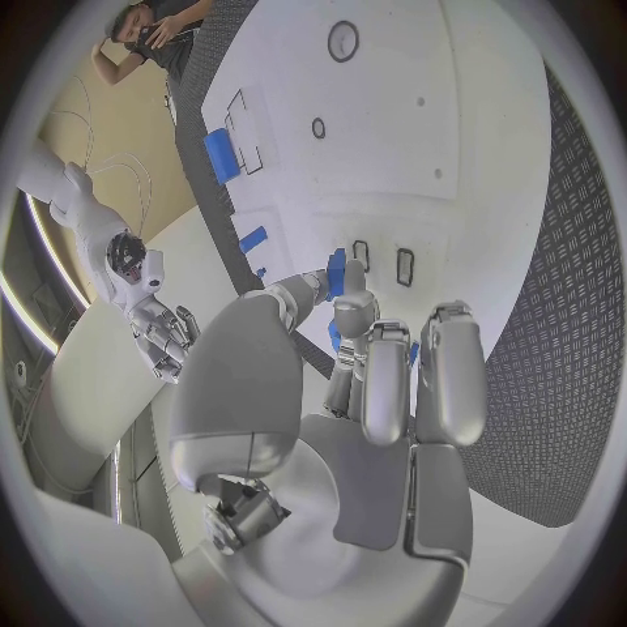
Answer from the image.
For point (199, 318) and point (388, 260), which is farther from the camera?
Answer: Probably point (199, 318).
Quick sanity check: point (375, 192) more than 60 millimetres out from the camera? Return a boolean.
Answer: True
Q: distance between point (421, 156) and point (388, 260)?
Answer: About 63 millimetres.
